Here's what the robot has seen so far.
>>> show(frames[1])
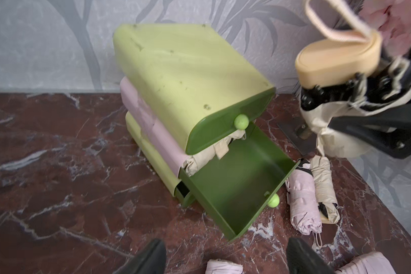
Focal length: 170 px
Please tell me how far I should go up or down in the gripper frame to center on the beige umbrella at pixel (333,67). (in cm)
up by 8.3
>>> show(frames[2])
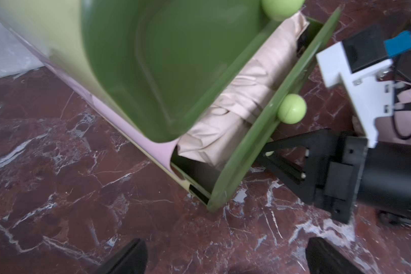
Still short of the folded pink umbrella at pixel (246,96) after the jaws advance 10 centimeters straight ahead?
no
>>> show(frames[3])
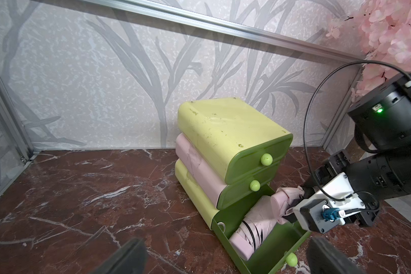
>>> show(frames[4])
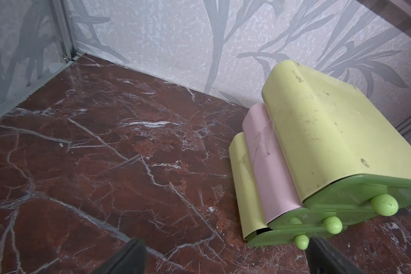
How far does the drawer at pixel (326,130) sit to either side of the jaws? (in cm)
right by 10.6
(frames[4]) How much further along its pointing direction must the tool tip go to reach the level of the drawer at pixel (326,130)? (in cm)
10.6
